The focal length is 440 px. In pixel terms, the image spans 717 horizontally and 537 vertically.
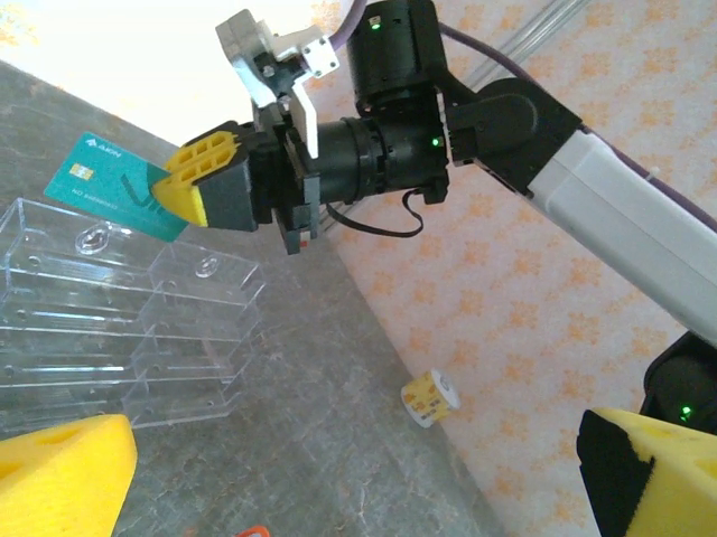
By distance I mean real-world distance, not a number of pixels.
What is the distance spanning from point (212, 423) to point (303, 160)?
24.5 cm

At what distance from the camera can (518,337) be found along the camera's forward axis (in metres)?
0.754

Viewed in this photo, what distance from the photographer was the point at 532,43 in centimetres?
82.1

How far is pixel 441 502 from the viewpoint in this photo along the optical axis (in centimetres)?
58.9

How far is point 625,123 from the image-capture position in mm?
735

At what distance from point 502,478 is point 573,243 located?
0.409 meters

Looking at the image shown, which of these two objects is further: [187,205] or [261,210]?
[261,210]

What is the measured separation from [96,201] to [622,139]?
2.575 ft

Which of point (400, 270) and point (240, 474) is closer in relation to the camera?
point (240, 474)

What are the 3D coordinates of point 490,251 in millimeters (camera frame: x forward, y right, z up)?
(810, 252, 34)

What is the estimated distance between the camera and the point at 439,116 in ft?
1.034

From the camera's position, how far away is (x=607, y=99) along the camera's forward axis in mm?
755

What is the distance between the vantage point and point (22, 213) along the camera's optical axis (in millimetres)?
244

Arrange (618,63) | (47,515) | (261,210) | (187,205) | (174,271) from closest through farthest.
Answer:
(47,515) < (187,205) < (261,210) < (174,271) < (618,63)

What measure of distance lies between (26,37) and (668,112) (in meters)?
0.894

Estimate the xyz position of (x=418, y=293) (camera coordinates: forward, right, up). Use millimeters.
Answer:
(870, 129, -47)

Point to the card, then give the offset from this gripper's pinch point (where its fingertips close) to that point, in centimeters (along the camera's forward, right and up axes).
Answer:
[110, 186], offset (17.7, -15.1, 8.6)

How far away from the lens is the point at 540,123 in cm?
28.4
